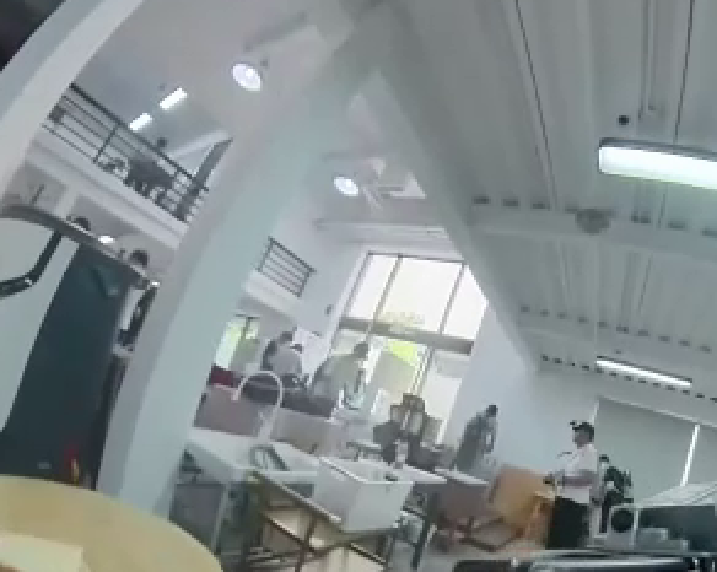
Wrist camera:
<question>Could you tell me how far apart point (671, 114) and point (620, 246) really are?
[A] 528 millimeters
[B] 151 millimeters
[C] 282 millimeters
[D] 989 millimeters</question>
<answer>D</answer>
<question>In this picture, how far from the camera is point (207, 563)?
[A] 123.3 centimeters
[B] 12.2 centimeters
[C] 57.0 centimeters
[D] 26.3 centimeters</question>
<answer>C</answer>
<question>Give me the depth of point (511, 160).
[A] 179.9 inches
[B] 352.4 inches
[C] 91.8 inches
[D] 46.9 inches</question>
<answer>C</answer>
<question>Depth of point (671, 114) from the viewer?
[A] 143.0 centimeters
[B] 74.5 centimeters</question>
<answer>A</answer>
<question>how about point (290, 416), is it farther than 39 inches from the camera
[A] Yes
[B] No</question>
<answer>A</answer>
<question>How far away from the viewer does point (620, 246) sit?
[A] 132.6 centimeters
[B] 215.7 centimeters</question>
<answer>B</answer>
